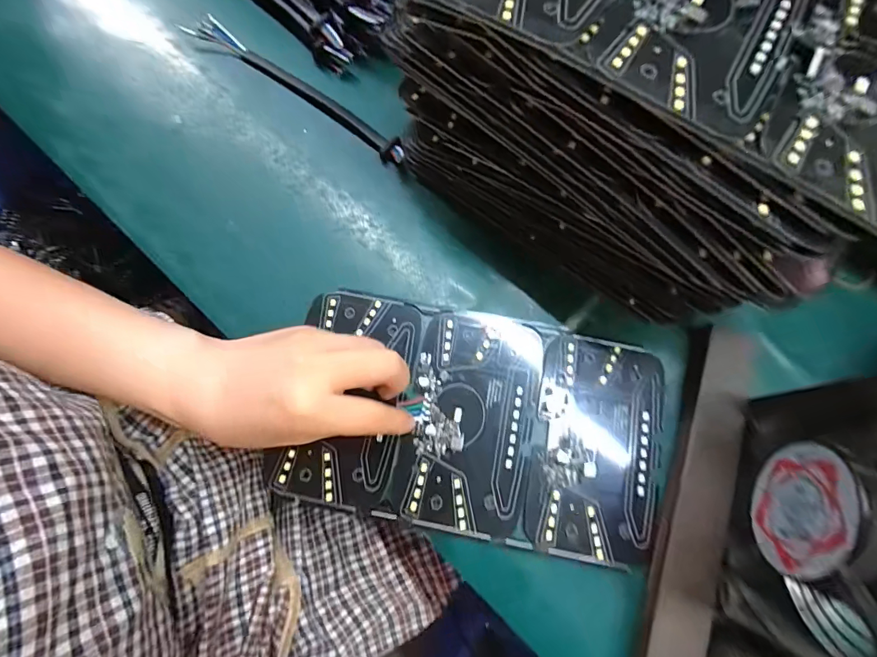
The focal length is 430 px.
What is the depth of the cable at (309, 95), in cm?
33.1
